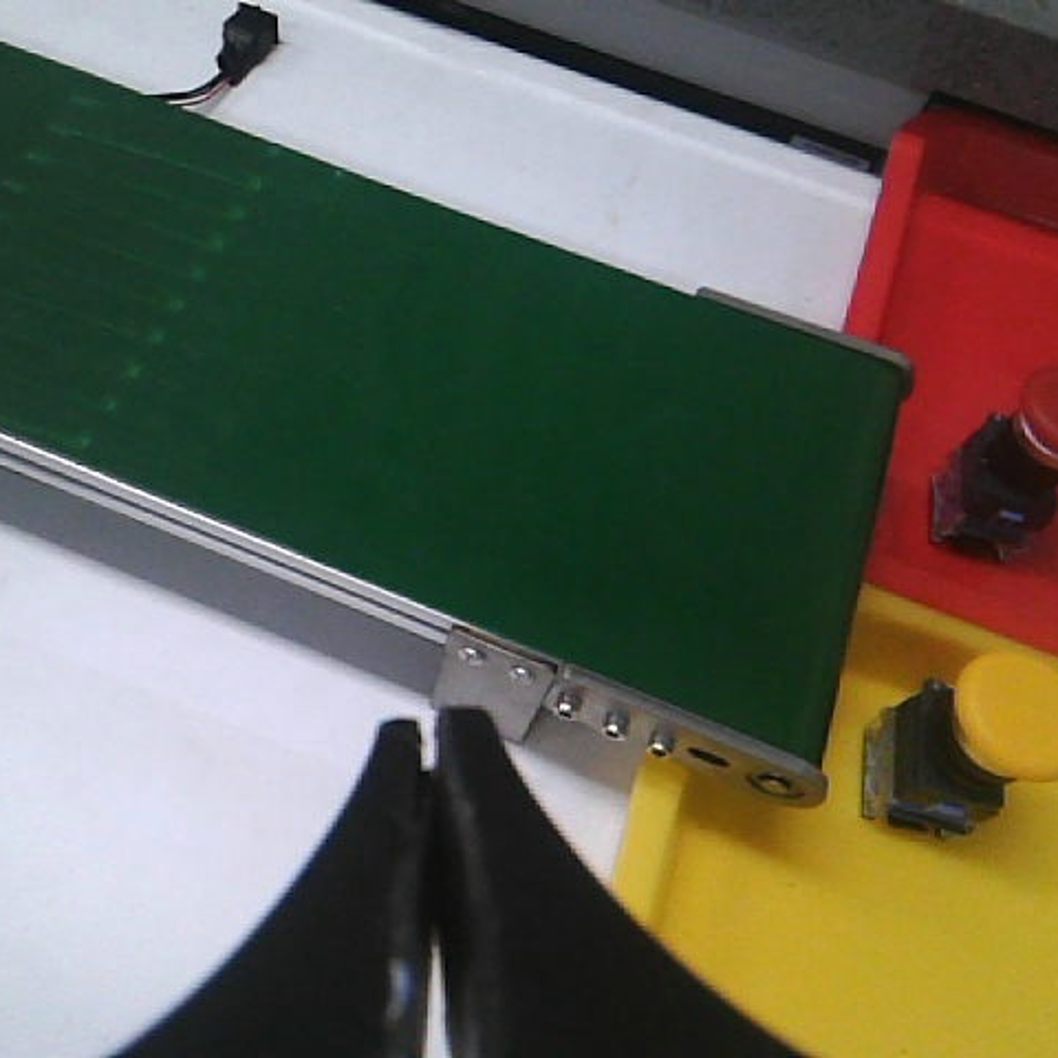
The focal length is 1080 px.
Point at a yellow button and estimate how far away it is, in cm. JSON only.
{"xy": [1019, 715], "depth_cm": 30.9}
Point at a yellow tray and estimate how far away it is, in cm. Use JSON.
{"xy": [867, 937], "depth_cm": 34.8}
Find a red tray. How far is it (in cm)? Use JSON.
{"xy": [999, 270], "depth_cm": 49.3}
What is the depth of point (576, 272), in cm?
38.2
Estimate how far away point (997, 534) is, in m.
0.400
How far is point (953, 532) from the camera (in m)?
0.408
